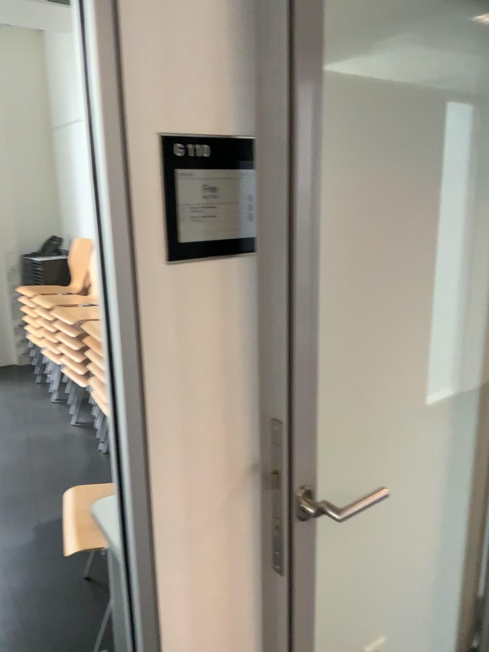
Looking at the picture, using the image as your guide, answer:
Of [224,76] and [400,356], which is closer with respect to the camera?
[224,76]

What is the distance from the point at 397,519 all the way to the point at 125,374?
957mm

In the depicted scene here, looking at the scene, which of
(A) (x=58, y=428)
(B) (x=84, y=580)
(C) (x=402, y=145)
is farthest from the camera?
(A) (x=58, y=428)

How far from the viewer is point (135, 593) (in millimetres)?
1066

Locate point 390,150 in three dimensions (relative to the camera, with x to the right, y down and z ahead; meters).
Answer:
(0.33, -0.38, 1.22)

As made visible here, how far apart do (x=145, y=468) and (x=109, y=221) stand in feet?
1.51

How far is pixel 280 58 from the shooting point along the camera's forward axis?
2.75ft

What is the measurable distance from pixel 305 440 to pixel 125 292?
1.36 ft

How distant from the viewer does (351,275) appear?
3.98 feet

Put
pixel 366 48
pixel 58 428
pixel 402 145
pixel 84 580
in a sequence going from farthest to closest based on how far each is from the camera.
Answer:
1. pixel 58 428
2. pixel 84 580
3. pixel 402 145
4. pixel 366 48

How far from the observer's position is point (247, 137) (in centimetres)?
99

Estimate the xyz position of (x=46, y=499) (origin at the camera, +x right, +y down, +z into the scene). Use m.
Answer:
(-1.00, 0.91, 2.75)

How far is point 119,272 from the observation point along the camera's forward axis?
91cm

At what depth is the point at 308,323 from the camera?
0.94 m

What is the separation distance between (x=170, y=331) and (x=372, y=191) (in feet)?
1.82

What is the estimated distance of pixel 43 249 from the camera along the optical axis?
7.81 ft

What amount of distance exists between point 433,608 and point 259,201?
146cm

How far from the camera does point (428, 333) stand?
4.65 ft

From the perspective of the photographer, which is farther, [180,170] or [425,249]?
[425,249]

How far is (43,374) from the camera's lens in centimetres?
247

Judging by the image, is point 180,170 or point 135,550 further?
point 135,550

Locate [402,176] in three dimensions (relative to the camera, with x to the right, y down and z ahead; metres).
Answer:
(0.37, -0.33, 1.25)

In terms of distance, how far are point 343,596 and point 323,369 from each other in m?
0.65
